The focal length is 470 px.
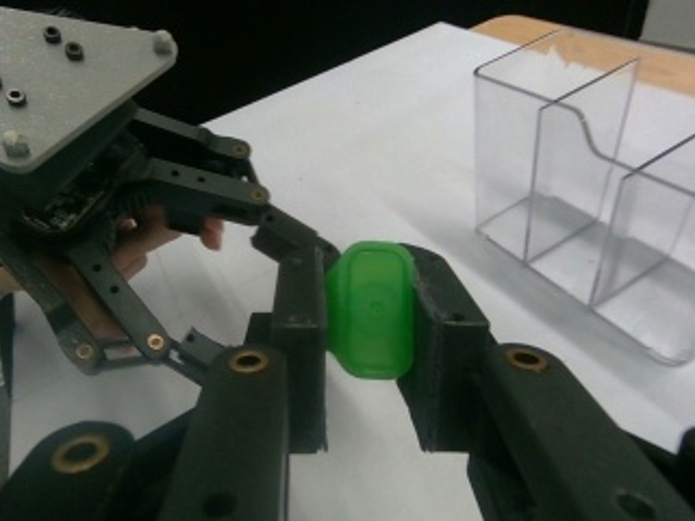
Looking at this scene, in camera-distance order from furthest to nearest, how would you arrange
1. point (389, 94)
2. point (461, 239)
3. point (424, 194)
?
point (389, 94) → point (424, 194) → point (461, 239)

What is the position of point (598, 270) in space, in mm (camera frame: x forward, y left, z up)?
(218, -112, -4)

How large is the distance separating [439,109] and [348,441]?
299 mm

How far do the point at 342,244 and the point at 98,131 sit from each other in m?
0.175

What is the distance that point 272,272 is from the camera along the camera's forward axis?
0.302 metres

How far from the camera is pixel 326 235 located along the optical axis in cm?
31.7

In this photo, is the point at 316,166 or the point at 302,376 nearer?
the point at 302,376

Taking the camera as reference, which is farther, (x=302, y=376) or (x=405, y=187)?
(x=405, y=187)

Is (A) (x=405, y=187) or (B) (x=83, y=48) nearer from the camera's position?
(B) (x=83, y=48)

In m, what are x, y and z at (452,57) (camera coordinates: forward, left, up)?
(0.478, -0.105, 0.203)

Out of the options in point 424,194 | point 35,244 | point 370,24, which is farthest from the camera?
point 370,24

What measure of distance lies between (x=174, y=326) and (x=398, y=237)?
0.150 meters

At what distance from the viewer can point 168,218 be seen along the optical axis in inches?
8.14

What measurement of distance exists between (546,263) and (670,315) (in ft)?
0.217

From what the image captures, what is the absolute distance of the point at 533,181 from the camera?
0.226 meters

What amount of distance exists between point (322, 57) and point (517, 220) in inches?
36.29

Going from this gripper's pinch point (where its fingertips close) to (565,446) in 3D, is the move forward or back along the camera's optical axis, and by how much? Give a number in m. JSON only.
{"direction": "back", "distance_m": 0.057}

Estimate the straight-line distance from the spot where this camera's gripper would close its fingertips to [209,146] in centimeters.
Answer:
11.2

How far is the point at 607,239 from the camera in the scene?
0.206 metres

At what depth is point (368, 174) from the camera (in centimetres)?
35.9

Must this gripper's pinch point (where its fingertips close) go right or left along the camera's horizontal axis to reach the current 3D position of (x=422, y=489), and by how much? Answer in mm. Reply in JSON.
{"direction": "right", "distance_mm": 29}

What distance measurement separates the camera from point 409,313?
0.090 meters

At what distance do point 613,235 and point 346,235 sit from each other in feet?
0.518

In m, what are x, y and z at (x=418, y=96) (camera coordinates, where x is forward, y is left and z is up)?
(0.433, -0.064, 0.149)

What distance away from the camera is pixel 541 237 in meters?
0.247

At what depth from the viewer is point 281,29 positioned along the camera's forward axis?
96.6cm

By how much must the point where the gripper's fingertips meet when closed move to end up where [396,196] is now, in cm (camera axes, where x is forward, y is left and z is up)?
(22.2, -3.3, 5.1)
